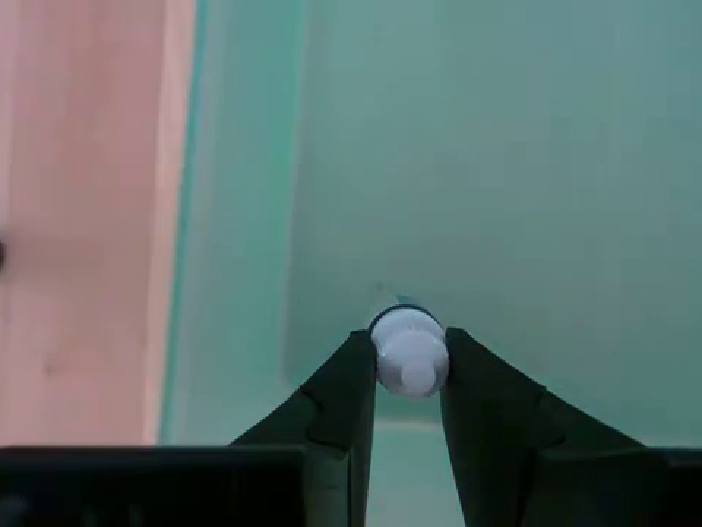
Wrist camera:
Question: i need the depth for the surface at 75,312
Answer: I'd say 154 millimetres.

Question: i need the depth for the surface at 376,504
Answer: I'd say 148 millimetres.

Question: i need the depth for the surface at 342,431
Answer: I'd say 60 millimetres.

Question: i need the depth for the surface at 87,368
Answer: I'd say 153 millimetres.

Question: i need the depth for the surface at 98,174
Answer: I'd say 154 millimetres.

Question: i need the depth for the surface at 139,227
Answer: I'd say 153 millimetres.

